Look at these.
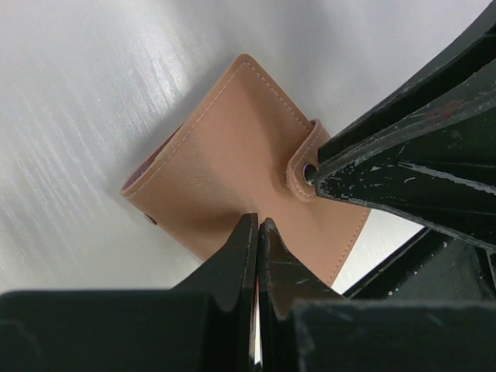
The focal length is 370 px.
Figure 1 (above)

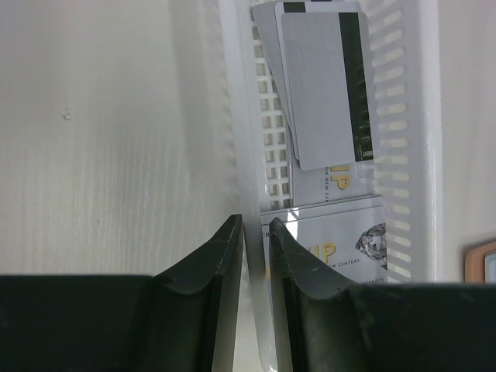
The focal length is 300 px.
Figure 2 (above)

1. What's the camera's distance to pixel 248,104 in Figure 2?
164 millimeters.
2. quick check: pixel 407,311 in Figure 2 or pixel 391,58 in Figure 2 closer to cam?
Pixel 407,311 in Figure 2.
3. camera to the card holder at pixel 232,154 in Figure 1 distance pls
151 millimeters.
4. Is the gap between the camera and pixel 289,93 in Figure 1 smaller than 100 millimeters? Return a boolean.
False
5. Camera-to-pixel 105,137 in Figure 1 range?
145 millimeters.
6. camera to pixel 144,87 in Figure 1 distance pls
150 millimeters.
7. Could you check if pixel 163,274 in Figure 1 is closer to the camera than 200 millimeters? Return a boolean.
True
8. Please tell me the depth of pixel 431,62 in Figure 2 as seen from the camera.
195 millimeters.
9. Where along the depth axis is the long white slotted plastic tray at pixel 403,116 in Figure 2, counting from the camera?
193 millimeters.
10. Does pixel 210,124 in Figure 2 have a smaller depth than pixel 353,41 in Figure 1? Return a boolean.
True
